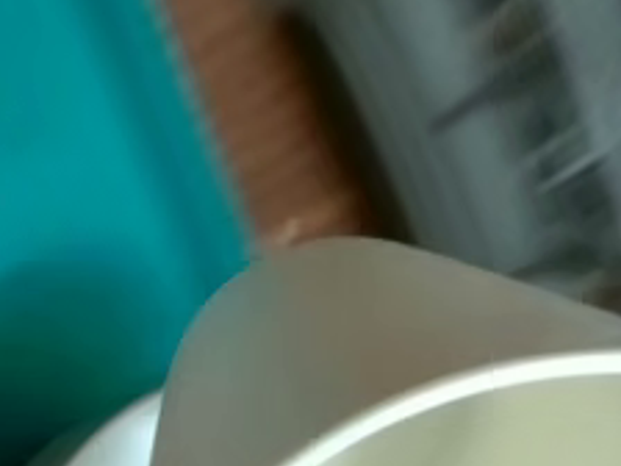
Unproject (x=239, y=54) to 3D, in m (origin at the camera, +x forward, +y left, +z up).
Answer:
(0.278, 0.023, 0.055)

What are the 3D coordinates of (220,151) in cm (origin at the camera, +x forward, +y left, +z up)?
(27.2, 2.8, 2.5)

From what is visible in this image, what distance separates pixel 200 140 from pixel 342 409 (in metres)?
0.190

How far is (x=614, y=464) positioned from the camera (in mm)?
126

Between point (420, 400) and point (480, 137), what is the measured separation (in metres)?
0.212

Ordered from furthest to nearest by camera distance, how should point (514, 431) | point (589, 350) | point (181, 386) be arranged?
point (514, 431), point (181, 386), point (589, 350)

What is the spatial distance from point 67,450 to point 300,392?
0.445ft

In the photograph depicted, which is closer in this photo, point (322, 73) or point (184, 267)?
point (184, 267)

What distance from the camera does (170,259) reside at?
0.257 metres

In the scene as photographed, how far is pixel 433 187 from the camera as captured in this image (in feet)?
0.957

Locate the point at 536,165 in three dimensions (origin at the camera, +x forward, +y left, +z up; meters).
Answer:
(0.274, -0.063, 0.020)

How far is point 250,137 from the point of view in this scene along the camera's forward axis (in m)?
0.279

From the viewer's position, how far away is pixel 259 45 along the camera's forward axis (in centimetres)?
28.2

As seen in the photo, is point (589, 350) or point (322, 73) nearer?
point (589, 350)

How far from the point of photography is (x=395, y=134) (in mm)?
293

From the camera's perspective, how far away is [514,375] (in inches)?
2.89

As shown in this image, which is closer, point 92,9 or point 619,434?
point 619,434

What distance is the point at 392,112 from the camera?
0.949ft

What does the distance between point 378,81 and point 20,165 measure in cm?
11.7

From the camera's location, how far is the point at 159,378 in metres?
0.251

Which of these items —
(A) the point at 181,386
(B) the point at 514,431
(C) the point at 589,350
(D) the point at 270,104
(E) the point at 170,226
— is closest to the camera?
(C) the point at 589,350

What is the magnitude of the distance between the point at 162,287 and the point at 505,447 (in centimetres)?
13.3

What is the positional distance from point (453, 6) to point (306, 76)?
52mm
